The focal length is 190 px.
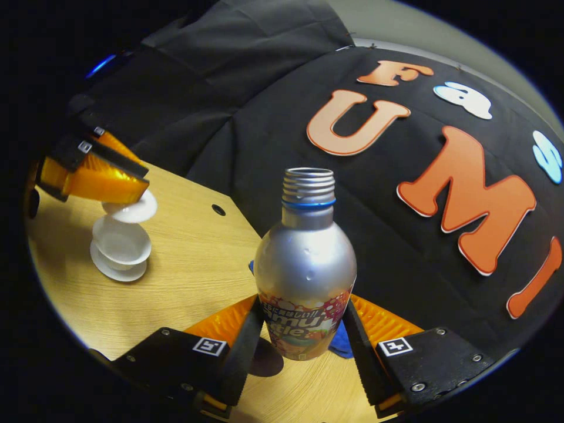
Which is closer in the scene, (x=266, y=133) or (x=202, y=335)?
(x=202, y=335)

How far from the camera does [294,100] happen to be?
22.39 inches

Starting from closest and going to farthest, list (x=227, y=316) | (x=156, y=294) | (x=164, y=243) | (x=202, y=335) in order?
(x=202, y=335)
(x=227, y=316)
(x=156, y=294)
(x=164, y=243)

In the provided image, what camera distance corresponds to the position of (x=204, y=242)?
1.178 feet

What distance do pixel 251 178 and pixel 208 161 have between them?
0.750 ft

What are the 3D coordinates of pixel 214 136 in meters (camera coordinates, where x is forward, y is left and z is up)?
(0.684, 0.284, 0.350)

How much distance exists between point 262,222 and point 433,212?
0.486m

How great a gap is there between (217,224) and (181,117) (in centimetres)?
52.9

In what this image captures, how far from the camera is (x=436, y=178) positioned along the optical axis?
313mm

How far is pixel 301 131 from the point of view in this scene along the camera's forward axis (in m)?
0.538

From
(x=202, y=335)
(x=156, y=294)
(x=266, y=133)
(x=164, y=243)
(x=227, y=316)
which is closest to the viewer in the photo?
(x=202, y=335)

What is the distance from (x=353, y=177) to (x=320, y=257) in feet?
1.311

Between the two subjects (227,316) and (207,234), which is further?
(207,234)

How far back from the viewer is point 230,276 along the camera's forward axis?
1.052ft

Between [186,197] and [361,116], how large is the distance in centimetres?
54.9

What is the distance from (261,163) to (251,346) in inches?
23.22

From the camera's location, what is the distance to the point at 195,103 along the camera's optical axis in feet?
1.865

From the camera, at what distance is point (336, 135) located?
47.1 centimetres

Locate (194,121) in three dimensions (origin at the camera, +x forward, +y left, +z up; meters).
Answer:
(0.622, 0.367, 0.412)

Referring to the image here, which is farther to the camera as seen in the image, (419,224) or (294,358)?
(419,224)

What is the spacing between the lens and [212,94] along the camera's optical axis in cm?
57.2

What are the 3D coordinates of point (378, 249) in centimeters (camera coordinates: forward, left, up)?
(37.7, -21.7, -9.9)

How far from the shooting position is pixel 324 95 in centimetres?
52.3
